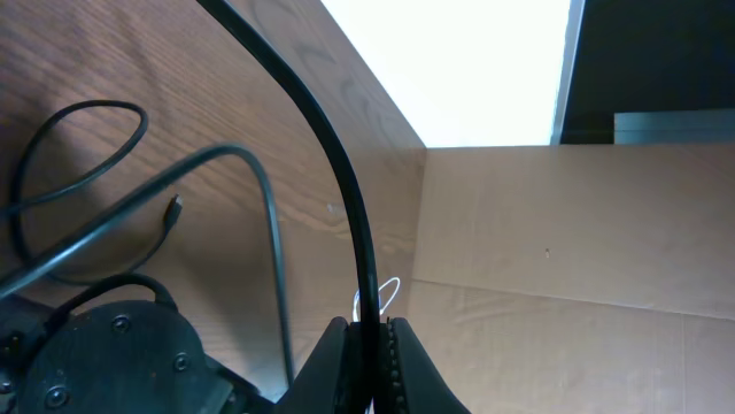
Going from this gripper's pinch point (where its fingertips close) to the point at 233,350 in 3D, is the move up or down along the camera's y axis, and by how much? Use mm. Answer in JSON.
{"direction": "down", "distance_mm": 139}

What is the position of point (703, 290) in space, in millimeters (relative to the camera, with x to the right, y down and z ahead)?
(748, 186, 829)

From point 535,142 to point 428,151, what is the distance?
0.990 feet

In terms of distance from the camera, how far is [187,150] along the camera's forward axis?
1.236 ft

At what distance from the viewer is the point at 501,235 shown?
1022mm

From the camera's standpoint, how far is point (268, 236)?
50.0 centimetres

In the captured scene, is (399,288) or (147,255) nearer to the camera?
(147,255)

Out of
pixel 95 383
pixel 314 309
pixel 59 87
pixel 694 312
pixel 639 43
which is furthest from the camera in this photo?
pixel 694 312

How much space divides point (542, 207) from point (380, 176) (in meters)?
0.47

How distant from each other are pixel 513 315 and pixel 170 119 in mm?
917

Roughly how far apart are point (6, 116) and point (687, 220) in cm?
116.4

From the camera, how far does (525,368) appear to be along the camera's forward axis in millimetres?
938

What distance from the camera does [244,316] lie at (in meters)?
0.46

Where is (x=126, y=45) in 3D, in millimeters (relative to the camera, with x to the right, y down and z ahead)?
(-207, -138, 314)

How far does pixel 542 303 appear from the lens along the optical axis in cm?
95.4

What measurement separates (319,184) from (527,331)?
69.4 centimetres

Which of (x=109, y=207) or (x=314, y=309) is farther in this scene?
(x=314, y=309)

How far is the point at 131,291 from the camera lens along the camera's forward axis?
323mm

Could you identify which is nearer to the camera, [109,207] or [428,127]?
[109,207]

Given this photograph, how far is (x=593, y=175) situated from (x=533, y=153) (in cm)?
15.8

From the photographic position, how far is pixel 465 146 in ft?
3.62

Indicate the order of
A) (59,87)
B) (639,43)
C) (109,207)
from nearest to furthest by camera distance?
(59,87) < (109,207) < (639,43)

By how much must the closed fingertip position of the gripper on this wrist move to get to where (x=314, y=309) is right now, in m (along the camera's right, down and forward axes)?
(-0.092, 0.134, 0.519)

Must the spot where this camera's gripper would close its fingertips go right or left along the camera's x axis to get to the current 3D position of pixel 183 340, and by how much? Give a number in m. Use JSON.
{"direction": "left", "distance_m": 0.075}

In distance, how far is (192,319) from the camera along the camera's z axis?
0.39 meters

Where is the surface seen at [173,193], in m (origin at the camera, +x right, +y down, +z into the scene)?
(-0.193, -0.014, 0.364)

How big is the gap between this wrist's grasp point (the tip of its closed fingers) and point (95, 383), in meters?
0.10
